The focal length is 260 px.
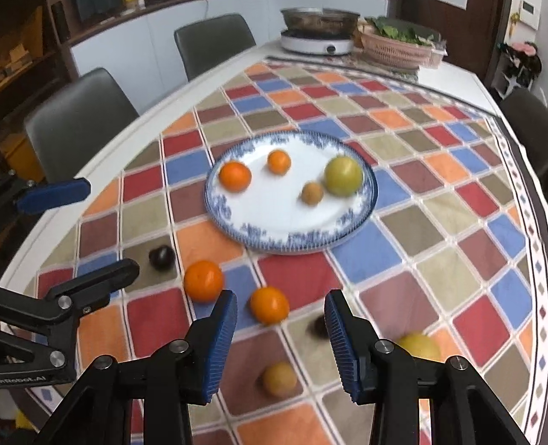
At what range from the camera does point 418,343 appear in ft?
0.547

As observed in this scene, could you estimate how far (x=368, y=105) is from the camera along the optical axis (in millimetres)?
478

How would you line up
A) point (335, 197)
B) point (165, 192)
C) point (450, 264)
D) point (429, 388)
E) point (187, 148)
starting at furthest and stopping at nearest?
point (187, 148) → point (165, 192) → point (335, 197) → point (450, 264) → point (429, 388)

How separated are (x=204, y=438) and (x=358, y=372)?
18.7 centimetres

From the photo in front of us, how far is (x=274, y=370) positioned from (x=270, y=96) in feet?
1.645

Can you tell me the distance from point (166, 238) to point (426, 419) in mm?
337

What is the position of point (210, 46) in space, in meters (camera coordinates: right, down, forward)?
(-0.239, -0.646, 0.790)

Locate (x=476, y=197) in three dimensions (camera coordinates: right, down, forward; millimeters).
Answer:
(307, -39, 311)

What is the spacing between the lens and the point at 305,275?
257 mm

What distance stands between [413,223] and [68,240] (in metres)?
0.474

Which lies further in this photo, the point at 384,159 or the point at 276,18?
the point at 276,18

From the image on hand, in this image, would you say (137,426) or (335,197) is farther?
(335,197)

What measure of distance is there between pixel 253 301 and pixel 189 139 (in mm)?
322

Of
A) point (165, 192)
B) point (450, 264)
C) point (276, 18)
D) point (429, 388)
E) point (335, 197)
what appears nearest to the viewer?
point (429, 388)

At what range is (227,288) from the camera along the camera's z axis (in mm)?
253

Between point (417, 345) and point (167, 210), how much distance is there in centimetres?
31.6

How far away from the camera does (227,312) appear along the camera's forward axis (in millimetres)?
104

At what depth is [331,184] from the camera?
30.1cm

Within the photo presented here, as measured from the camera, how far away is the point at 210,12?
1071mm

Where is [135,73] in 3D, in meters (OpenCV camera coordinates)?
(-0.594, -0.640, 0.880)

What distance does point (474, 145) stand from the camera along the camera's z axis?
39.7cm

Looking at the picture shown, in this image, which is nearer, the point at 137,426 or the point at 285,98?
the point at 137,426

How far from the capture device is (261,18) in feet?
4.801
